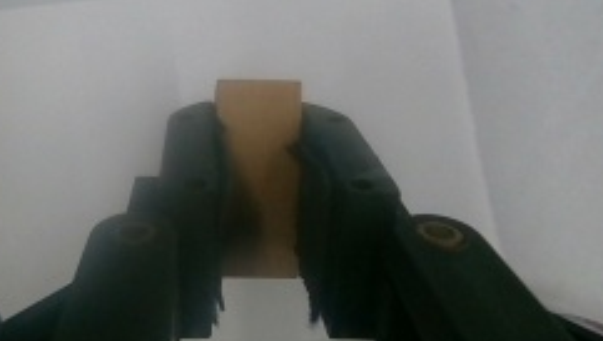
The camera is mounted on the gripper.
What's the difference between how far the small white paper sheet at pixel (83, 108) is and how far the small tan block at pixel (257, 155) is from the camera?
4.0 cm
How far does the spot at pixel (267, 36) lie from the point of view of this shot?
15.7 cm
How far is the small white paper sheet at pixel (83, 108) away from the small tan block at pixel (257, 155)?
6.8 cm
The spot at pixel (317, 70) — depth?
16.0 cm
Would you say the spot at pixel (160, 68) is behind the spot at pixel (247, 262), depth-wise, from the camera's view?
yes
